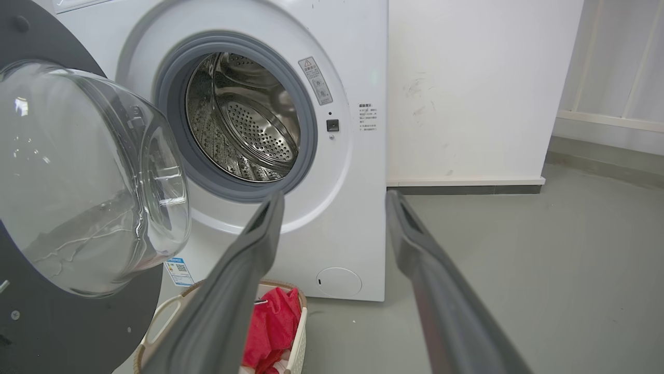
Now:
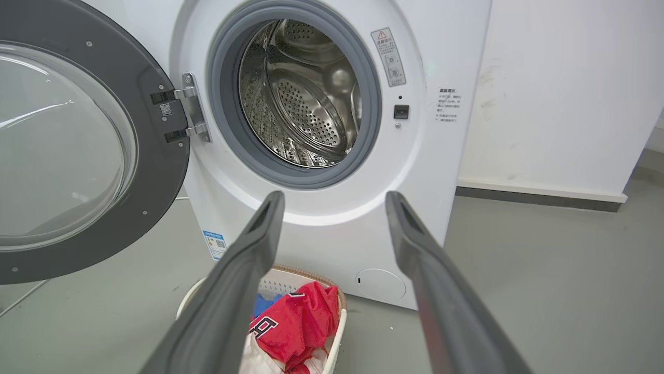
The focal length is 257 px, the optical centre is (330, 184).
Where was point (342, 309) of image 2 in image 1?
[303, 309]
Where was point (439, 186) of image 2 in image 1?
[372, 187]
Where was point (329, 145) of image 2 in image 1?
[282, 160]
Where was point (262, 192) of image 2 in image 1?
[217, 210]
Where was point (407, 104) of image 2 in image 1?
[336, 119]
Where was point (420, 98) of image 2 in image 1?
[346, 113]
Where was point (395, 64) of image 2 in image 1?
[321, 86]
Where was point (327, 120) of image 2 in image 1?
[278, 137]
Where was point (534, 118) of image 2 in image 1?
[459, 121]
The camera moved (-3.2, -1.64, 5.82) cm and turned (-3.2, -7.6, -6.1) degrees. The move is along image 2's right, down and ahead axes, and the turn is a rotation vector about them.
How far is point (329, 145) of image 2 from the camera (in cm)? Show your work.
Same point in image 1: (282, 160)
Lens distortion: small
With the camera's turn undone = (282, 160) rotated by (3.2, 7.6, 6.1) degrees = (320, 143)
Parallax in x = 320 - 329 = -9 px, too small to triangulate
Estimated depth ≈ 89.3 cm
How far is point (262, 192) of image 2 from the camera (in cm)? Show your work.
Same point in image 1: (217, 210)
Lens distortion: small
With the camera's turn undone = (217, 210) rotated by (3.2, 7.6, 6.1) degrees = (255, 185)
Parallax in x = 255 - 262 = -7 px, too small to triangulate
Estimated depth ≈ 58.5 cm
